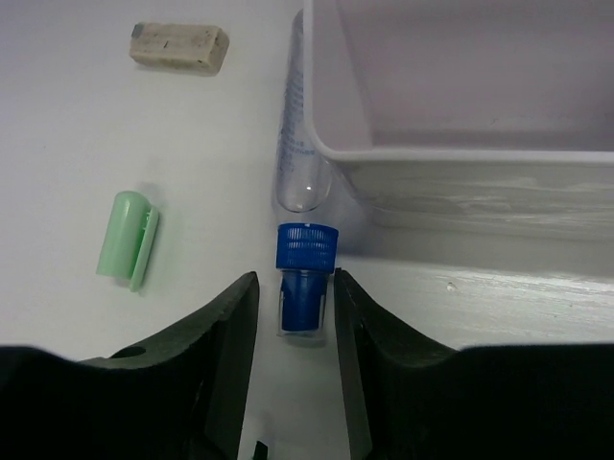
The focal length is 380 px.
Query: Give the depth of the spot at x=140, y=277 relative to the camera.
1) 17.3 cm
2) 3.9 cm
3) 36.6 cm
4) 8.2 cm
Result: 1) 17.3 cm
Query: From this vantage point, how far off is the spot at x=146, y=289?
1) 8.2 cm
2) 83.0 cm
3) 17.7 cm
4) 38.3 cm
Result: 3) 17.7 cm
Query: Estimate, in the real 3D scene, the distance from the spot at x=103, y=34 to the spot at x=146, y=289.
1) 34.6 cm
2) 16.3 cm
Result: 2) 16.3 cm
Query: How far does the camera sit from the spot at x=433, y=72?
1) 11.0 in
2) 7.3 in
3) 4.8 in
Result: 3) 4.8 in
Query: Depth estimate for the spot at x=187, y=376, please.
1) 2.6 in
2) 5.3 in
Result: 1) 2.6 in
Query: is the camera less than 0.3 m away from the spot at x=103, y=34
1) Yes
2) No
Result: 1) Yes
